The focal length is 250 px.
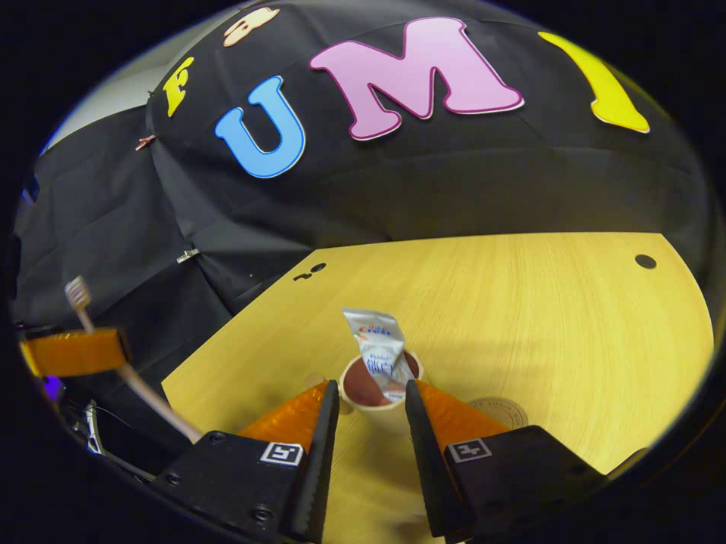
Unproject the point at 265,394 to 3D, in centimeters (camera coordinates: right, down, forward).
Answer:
(-16.5, 23.3, 33.7)

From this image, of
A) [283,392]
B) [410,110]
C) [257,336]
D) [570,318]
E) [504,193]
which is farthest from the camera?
[257,336]

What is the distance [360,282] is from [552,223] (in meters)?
0.48

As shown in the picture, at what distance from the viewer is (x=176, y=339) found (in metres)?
0.84

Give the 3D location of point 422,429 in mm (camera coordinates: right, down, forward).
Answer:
(26, 80, 85)

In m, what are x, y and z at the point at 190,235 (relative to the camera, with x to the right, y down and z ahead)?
(-0.737, -0.184, 0.842)

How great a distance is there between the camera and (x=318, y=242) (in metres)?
0.79

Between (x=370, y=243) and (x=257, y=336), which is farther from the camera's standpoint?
(x=370, y=243)

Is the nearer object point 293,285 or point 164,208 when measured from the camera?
point 293,285

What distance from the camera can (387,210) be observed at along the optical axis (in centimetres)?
60.1

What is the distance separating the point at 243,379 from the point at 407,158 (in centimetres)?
61.4

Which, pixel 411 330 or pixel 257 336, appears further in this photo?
pixel 257 336

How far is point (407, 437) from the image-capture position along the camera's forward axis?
203mm

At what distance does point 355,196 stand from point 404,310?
36.4cm

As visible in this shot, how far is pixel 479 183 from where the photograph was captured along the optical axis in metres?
0.44

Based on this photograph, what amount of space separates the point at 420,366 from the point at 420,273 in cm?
33.7

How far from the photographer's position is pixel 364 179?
55.0 centimetres

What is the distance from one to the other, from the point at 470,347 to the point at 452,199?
37.2 cm

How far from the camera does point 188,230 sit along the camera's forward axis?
837mm

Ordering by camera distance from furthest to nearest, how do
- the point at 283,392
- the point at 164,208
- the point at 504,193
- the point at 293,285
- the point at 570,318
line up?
the point at 164,208, the point at 293,285, the point at 504,193, the point at 283,392, the point at 570,318

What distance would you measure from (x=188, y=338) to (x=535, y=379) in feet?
4.05

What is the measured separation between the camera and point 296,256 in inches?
33.60

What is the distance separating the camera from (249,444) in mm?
63
